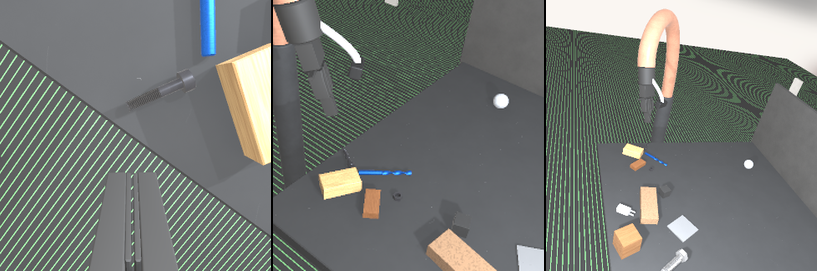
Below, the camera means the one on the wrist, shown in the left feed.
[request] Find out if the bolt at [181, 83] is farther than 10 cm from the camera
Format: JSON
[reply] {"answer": true}
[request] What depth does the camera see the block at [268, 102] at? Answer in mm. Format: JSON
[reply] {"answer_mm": 173}
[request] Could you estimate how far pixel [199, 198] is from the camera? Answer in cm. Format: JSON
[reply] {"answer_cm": 101.2}
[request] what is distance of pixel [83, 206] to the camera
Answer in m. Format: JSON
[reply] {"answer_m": 0.974}
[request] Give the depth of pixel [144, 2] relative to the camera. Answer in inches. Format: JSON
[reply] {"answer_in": 7.1}
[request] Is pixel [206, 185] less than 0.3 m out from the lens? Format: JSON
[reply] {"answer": true}
